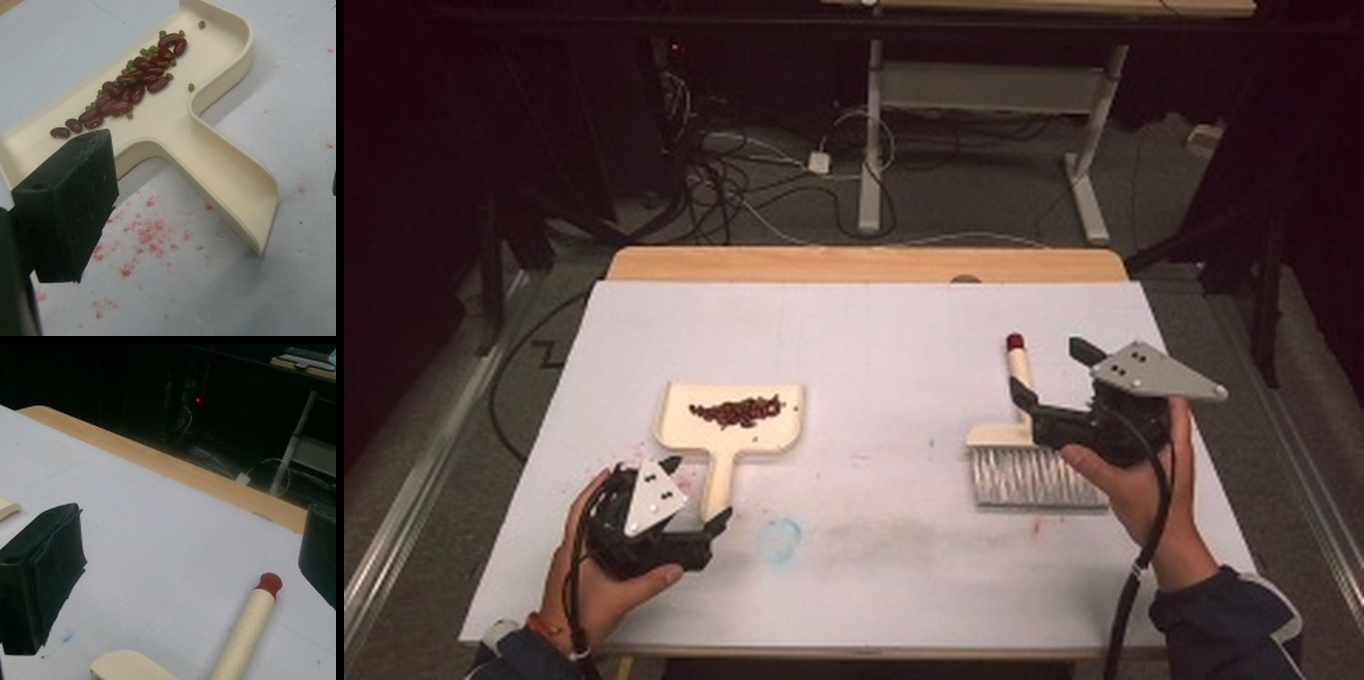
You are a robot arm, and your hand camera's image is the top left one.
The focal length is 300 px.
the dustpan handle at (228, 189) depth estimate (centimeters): 15.3
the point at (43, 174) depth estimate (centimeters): 8.2
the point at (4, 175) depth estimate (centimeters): 18.6
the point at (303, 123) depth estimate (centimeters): 15.7
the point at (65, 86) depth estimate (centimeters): 24.5
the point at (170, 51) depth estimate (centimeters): 22.0
